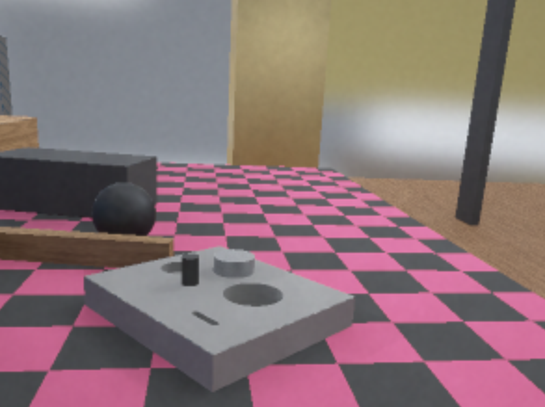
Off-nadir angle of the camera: 78°
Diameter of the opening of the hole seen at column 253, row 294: 4 cm
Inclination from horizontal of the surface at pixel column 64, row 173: 90°
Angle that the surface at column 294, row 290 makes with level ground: 0°
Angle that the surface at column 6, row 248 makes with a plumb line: 0°
